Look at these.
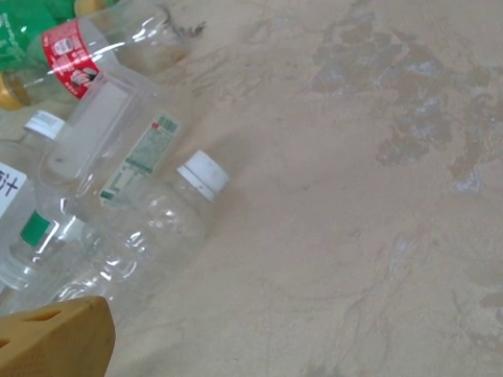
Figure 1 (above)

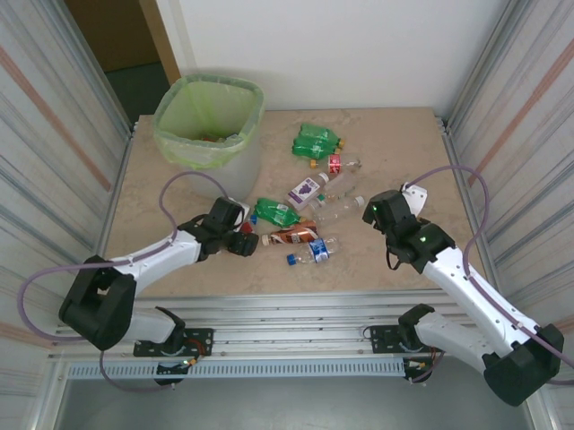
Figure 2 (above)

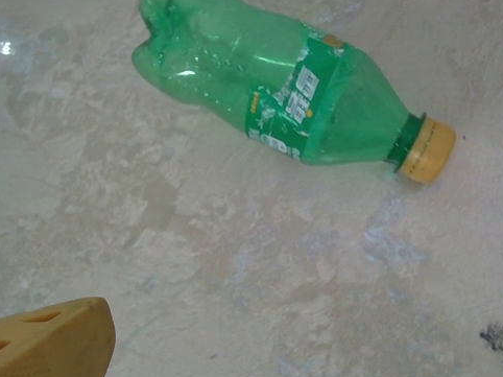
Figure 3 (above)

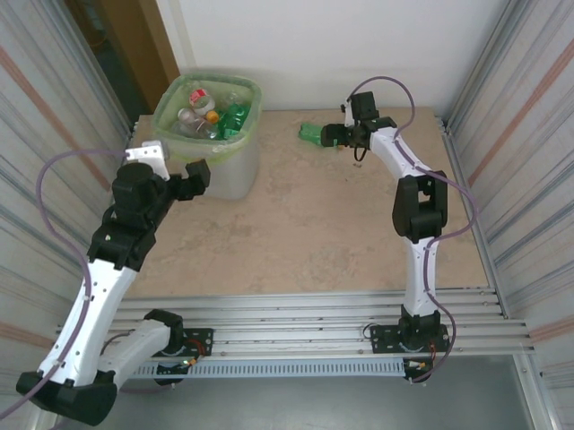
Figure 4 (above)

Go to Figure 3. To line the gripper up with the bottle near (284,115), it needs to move 1.4 cm left.
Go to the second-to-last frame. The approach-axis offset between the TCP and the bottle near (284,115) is 10.2 cm.
